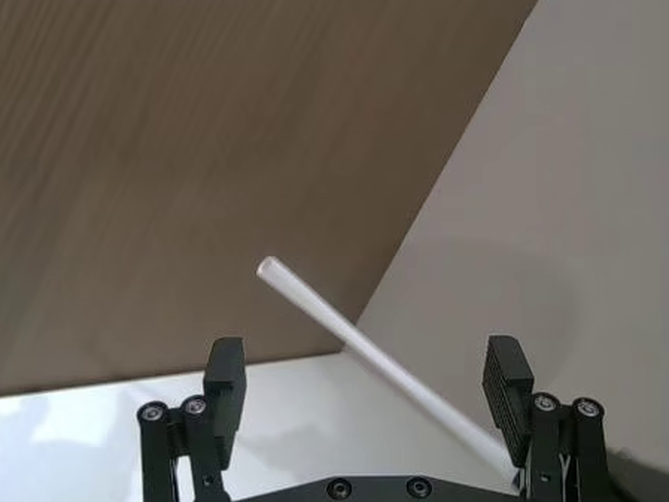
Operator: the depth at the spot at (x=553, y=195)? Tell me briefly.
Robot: 0.669 m.
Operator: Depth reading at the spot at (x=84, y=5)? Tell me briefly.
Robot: I'd estimate 0.324 m.
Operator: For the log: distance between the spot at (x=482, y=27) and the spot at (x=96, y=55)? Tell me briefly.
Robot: The distance is about 0.454 m.
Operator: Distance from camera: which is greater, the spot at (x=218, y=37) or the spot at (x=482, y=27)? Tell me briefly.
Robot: The spot at (x=482, y=27) lies farther out.
